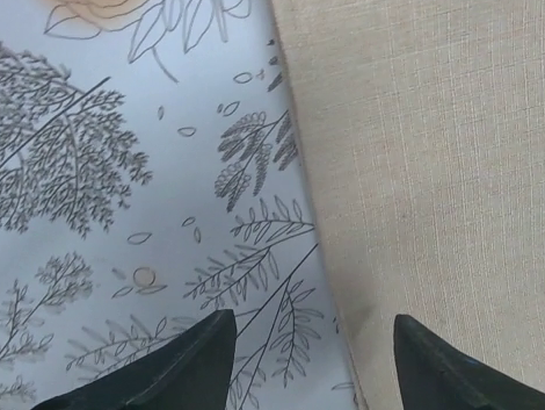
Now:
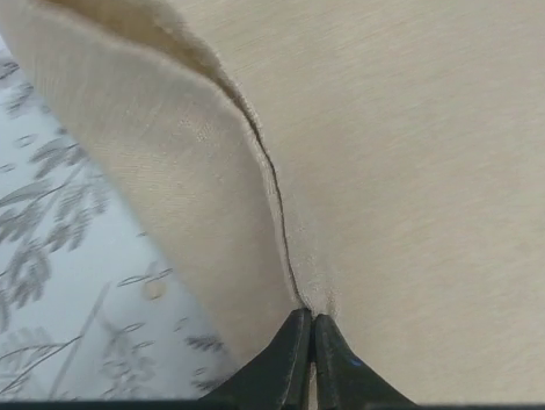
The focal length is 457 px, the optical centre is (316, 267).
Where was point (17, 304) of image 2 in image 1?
[278, 166]
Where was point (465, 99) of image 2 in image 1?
out of view
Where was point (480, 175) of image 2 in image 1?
out of view
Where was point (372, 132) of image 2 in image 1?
out of view
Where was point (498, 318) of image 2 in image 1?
out of view
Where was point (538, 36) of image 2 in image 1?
out of view
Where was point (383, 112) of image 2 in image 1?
out of view
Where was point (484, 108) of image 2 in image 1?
out of view
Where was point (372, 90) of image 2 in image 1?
out of view
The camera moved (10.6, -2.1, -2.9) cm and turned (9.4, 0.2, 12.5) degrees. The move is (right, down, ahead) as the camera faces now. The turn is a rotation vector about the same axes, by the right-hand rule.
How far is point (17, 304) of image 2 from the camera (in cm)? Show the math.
Match in image 1: (278, 166)
Lens distortion: small
With the camera's turn undone = (278, 166) rotated by (-9.4, -0.2, -12.5) degrees = (265, 252)
Disparity in x = 265 - 17 = 248 px
Pixels from centre = 265 - 316 = -51 px
Depth = (focal length * move right - pixels from centre * move ahead) / disparity = (457 * 10.6 - (-51) * (-2.9)) / 248 = (4844.2 - 147.9) / 248 = 4696.3 / 248 = 18.9 cm
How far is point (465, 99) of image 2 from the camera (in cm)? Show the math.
Match in image 1: out of view, so can't triangulate
Estimated depth ~ 20.3 cm
